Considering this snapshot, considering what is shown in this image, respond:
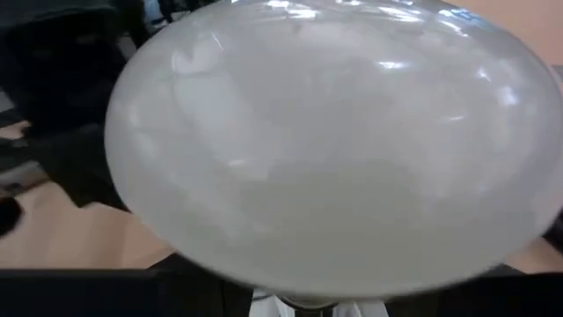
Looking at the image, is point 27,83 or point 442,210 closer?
point 442,210

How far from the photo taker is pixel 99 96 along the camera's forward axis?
161 mm

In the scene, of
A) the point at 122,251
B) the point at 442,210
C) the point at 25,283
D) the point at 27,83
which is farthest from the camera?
the point at 122,251

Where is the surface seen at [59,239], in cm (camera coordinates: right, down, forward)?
(-24.6, 8.7, 31.0)

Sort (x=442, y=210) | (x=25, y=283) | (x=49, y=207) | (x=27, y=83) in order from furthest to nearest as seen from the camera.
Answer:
(x=49, y=207) > (x=27, y=83) > (x=442, y=210) > (x=25, y=283)

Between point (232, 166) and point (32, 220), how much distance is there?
1.344 feet

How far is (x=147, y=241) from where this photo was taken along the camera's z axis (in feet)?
0.939

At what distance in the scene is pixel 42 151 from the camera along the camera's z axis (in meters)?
0.145

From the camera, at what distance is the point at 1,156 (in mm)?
143

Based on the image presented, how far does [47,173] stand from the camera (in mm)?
149

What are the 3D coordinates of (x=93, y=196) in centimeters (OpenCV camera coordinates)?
(-11.0, 2.1, 16.5)

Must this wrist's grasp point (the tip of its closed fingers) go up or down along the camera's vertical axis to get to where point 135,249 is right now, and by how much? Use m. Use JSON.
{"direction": "down", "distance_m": 0.070}

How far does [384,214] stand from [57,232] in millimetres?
386

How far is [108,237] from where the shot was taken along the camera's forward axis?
30.0 cm

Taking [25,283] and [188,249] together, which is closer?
[25,283]

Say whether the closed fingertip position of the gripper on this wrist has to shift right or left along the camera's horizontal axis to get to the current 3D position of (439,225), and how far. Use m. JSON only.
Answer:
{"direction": "right", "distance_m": 0.020}

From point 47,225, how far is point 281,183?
39.0 cm

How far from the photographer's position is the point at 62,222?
0.330 m

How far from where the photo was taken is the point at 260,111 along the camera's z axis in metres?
0.071

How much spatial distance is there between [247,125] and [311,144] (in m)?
0.016

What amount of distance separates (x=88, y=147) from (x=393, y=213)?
0.158 m

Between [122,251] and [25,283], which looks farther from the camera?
[122,251]

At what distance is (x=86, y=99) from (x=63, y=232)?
0.241 metres

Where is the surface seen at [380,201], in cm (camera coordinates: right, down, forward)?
(2.0, 0.9, 6.0)

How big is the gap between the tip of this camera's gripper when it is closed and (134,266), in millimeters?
235

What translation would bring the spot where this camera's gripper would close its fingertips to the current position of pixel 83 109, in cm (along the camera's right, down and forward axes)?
(-12.0, -4.6, 4.5)

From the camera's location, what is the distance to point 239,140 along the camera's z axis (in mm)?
67
